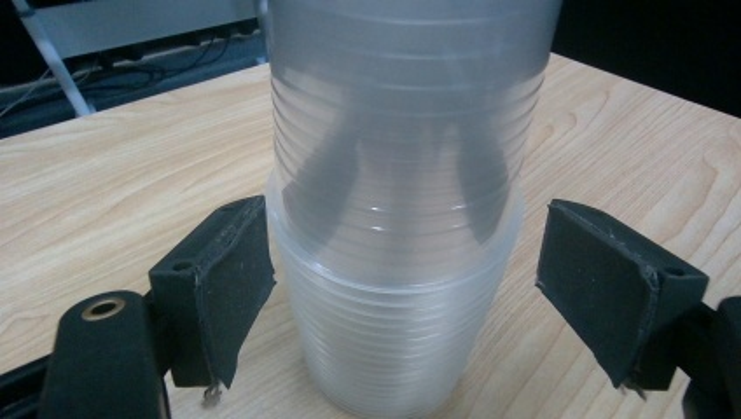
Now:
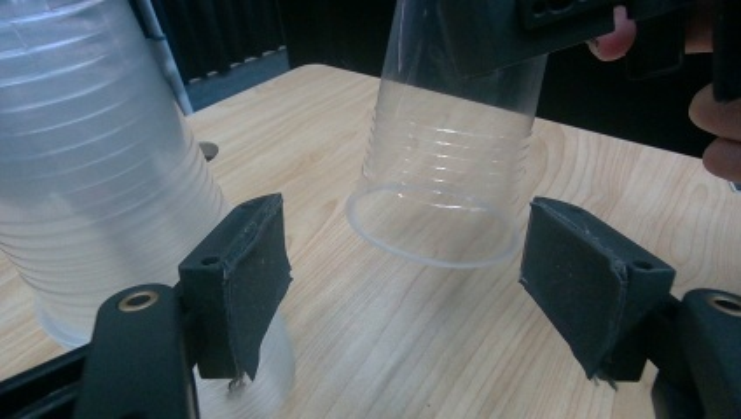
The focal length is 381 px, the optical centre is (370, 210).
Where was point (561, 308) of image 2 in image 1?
on the gripper
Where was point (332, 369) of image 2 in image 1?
[507, 359]
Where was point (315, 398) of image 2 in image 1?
[490, 389]
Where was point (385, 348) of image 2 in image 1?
[569, 348]
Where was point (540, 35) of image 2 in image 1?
moved
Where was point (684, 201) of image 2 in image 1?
out of view
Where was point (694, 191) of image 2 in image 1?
out of view
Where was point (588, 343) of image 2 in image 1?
on the gripper
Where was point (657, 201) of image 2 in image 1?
out of view
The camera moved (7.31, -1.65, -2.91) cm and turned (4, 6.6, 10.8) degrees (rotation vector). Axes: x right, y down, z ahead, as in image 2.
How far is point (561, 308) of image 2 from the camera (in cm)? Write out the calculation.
Same point in image 1: it moves with the camera, so can't triangulate
Depth: about 8.7 cm
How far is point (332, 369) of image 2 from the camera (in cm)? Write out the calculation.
Same point in image 1: (507, 359)
Lens distortion: small
Without the rotation = (507, 359) rotated by (-4, -6.6, -10.8) degrees = (490, 360)
Disparity in x = 490 - 332 = 158 px
Pixels from centre = 490 - 370 = 120 px
Depth = (focal length * move right - pixels from centre * move ahead) / disparity = (381 * 7.31 - 120 * (-2.91)) / 158 = (2785.11 - (-349.2)) / 158 = 3134.31 / 158 = 19.8 cm
